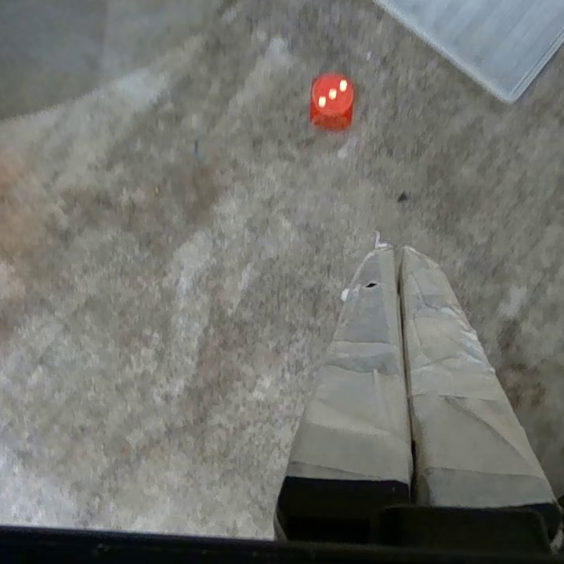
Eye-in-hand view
Quick check: width of the red die? Reply in plain English.
Answer: The true width of the red die is 47 mm.
Say the depth of the red die. Reply in plain English.
Answer: From the lens, the red die is about 553 mm away.
